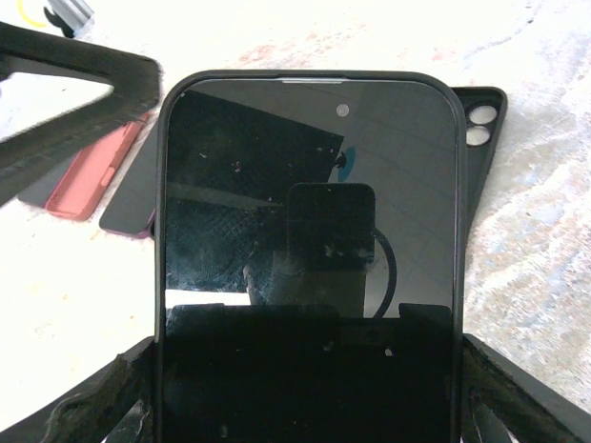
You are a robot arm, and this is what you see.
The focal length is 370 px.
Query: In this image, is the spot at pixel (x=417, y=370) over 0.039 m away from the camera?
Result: yes
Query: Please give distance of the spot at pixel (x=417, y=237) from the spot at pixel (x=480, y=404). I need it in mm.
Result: 39 mm
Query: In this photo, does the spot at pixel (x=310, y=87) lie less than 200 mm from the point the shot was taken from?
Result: yes
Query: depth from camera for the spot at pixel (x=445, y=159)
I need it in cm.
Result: 8.8 cm
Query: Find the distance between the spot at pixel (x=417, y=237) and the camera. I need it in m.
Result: 0.088 m
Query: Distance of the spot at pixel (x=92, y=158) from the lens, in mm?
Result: 429 mm
